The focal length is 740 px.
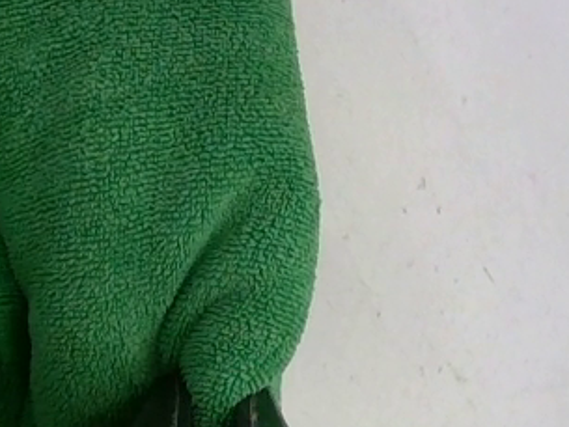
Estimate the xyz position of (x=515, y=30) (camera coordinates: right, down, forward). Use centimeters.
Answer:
(12.2, -9.6, 41.8)

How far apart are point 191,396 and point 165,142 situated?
0.049 meters

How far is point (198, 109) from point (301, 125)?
2.1 cm

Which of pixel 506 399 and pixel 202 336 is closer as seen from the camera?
pixel 202 336

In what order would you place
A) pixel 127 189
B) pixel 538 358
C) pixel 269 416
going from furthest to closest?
pixel 538 358 > pixel 127 189 > pixel 269 416

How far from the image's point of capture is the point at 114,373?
0.433 ft

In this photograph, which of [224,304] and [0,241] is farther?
[0,241]

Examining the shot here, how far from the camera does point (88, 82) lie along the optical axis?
143 mm

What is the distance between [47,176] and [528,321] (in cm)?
28.9

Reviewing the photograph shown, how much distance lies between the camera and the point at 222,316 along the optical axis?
0.430 feet

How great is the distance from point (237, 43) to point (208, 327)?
0.057 m

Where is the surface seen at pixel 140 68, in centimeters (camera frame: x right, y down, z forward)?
(-2.8, -2.8, 14.5)

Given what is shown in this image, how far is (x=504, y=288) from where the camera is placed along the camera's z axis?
1.165 feet

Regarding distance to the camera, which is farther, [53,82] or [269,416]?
[53,82]

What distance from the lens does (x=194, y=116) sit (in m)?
0.144

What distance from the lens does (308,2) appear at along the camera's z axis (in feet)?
0.906

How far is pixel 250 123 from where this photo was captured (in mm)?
145

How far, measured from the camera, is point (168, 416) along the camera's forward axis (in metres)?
0.114

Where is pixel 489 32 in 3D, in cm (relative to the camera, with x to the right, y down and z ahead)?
(10.2, -8.9, 39.1)

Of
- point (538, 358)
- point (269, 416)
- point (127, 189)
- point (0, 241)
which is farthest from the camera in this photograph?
point (538, 358)

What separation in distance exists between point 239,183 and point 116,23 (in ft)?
0.131

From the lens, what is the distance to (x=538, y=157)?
0.412m

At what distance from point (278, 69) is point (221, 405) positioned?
6.7cm
